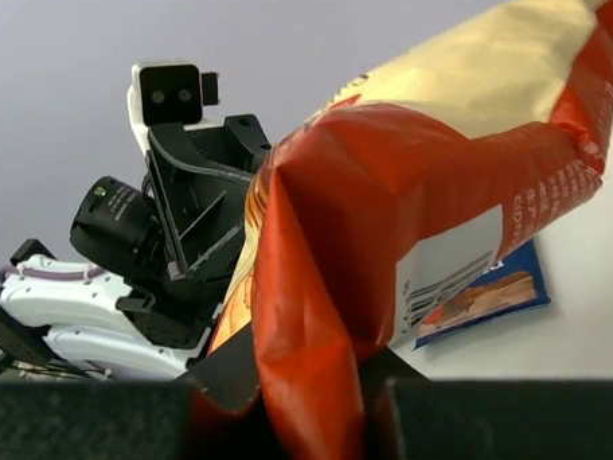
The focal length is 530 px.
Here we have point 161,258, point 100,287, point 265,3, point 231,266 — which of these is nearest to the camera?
point 231,266

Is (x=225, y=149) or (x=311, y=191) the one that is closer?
(x=311, y=191)

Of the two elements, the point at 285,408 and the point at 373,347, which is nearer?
the point at 285,408

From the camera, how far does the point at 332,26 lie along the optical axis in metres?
0.76

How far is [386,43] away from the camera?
78.4 cm

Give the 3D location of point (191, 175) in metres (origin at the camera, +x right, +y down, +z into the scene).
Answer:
(-0.066, -0.031, 0.303)

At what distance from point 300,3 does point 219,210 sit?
0.55 meters

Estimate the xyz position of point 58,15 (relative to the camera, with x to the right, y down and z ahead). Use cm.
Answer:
(-31.7, -27.4, 66.6)

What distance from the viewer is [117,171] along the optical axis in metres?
0.74

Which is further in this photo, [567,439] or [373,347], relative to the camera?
[373,347]

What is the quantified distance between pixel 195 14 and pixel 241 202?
533mm

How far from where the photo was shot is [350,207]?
0.09 metres

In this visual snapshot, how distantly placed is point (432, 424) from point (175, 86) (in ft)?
1.15

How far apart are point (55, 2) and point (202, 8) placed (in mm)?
183

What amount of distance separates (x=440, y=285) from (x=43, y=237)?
755 mm

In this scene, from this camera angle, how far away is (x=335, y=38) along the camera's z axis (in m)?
0.76

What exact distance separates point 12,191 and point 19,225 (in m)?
0.05

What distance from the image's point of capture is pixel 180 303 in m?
0.42

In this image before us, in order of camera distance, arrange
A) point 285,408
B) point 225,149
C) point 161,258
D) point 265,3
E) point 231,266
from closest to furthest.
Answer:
1. point 285,408
2. point 231,266
3. point 225,149
4. point 161,258
5. point 265,3

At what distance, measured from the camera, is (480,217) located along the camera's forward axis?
0.363 feet

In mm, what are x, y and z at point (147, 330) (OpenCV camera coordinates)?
(-134, 84, 443)

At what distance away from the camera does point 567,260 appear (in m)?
0.47

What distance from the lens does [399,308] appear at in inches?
3.91
